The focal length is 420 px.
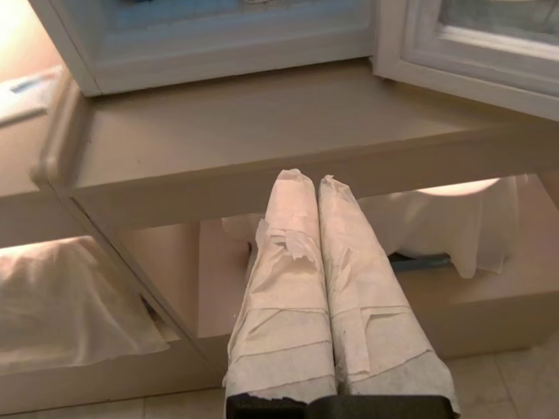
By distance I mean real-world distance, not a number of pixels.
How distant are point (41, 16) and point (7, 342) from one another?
2.325 ft

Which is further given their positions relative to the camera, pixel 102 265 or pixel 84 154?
pixel 102 265

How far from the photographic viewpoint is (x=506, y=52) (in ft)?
1.28

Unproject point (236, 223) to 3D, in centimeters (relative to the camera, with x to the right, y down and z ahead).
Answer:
(-8.2, 2.7, 81.8)

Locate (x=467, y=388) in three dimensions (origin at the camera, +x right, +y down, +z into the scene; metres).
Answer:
(0.490, 0.467, 1.097)

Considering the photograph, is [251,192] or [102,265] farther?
[102,265]

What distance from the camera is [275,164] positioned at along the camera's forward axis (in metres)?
0.45

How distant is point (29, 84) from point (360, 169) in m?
0.45

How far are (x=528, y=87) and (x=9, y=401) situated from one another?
1.27 m

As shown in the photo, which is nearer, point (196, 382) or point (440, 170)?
point (440, 170)

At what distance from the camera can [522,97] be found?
399 mm

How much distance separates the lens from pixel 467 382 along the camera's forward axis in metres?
1.10

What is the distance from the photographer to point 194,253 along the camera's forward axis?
0.92 metres

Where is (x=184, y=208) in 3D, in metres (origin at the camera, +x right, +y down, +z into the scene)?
(-0.113, -0.002, 0.503)

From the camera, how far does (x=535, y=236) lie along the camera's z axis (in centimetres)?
89.9

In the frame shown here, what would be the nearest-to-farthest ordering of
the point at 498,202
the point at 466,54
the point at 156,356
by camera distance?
the point at 466,54 < the point at 498,202 < the point at 156,356

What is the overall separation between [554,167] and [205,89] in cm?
43.3

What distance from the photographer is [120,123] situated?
0.50 meters

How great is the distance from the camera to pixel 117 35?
1.701 ft

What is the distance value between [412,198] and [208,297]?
46.5 cm

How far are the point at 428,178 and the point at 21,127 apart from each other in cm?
49.6

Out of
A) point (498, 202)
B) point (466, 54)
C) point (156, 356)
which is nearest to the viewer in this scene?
point (466, 54)

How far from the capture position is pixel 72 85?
0.52m
